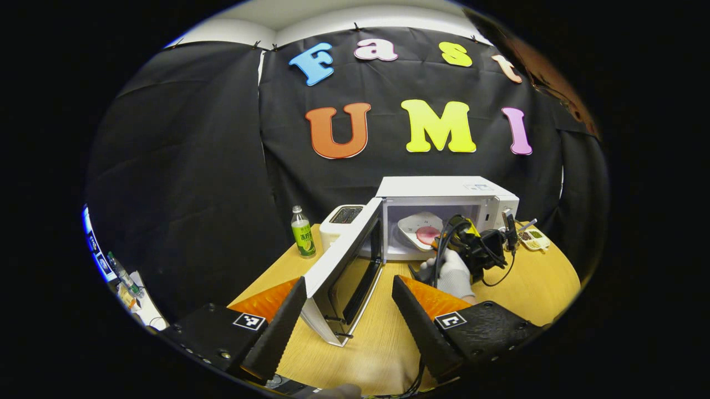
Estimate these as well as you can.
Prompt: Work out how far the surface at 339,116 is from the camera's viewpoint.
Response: Around 71.4 centimeters

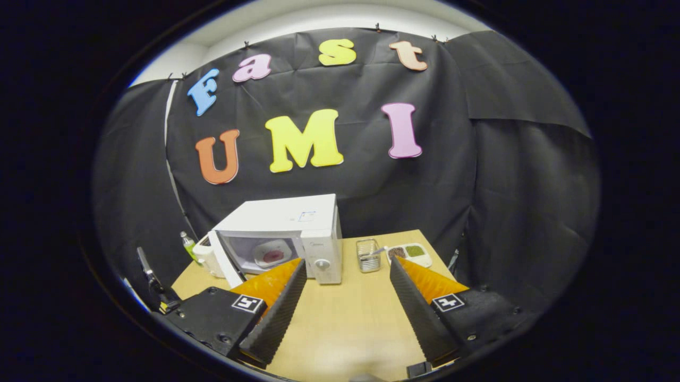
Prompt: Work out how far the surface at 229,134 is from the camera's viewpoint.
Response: Around 67.1 centimeters

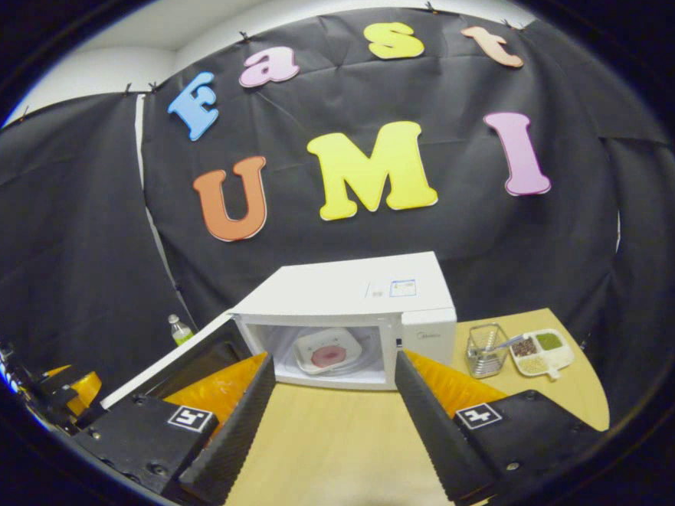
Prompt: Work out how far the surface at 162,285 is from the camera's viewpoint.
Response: Around 73.1 centimeters

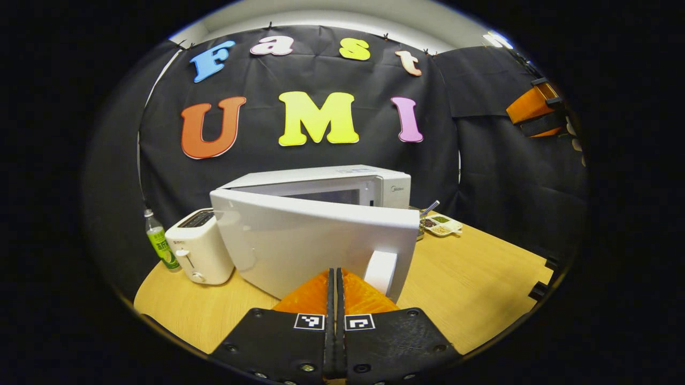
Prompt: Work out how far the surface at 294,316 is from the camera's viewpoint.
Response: Around 6.4 centimeters

